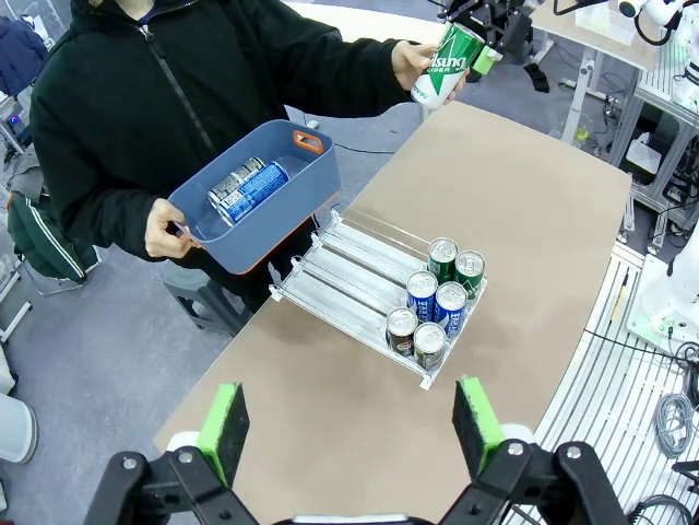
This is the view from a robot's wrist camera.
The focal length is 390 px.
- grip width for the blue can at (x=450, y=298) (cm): 5.1
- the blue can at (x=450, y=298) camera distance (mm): 617
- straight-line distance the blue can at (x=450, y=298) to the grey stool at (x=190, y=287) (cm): 116.3
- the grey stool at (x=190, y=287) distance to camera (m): 1.463
